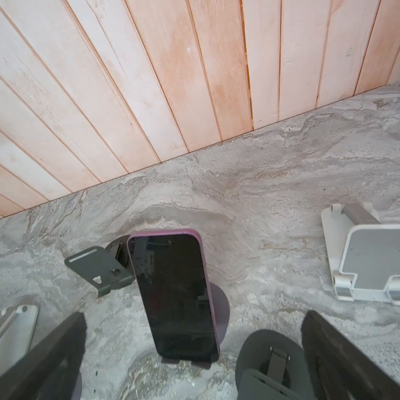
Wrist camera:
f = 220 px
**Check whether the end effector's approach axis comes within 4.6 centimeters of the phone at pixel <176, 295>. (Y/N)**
N

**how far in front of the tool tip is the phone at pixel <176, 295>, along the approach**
8.9 centimeters

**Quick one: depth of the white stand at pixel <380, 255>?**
21.8 centimeters

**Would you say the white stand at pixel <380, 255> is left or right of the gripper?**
Right

